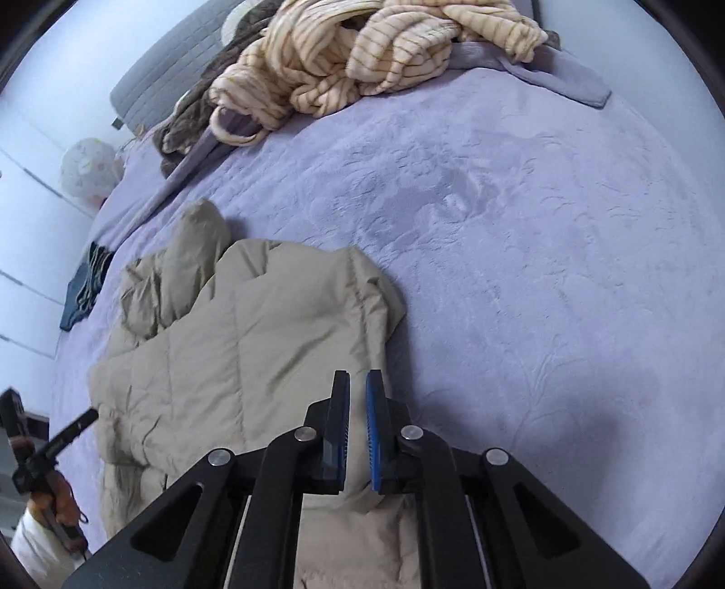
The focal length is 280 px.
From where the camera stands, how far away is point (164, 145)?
35.5cm

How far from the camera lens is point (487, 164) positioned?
202mm

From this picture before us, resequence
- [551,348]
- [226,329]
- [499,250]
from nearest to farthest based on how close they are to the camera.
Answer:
1. [551,348]
2. [499,250]
3. [226,329]

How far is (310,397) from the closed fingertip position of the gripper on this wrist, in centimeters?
4.6

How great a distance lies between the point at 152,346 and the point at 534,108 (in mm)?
499

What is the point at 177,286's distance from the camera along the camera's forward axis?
237mm

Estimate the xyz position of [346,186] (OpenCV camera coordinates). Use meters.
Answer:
(-0.008, -0.120, 0.254)

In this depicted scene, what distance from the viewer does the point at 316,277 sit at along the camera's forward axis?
185 mm

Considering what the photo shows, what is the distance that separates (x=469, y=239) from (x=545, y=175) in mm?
100

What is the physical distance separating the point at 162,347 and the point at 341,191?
0.791ft

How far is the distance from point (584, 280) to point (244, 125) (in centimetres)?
50.8

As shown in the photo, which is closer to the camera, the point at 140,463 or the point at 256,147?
the point at 140,463

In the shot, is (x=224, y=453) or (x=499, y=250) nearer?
(x=224, y=453)

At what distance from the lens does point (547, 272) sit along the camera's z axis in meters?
0.16

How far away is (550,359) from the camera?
0.460 ft

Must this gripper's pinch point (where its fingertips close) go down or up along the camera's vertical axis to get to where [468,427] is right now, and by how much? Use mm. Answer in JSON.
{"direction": "down", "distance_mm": 35}

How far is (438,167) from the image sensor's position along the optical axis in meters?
0.22

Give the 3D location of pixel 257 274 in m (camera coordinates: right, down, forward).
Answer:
(-0.082, -0.030, 0.223)

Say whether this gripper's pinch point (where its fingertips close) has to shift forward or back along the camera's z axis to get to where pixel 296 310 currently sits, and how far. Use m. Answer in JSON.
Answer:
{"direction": "forward", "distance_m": 0.057}

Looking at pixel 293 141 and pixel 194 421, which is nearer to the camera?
pixel 194 421

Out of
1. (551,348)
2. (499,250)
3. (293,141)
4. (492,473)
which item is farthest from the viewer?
(293,141)

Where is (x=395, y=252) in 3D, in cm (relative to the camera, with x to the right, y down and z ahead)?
(3.1, -4.5, 21.2)

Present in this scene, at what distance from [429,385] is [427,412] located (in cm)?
1.7

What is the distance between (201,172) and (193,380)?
451 mm

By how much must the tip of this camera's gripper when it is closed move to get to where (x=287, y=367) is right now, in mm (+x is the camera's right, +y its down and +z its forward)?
(-45, 1, 49)

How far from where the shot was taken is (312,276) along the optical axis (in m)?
0.19

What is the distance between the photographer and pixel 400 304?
18.8 centimetres
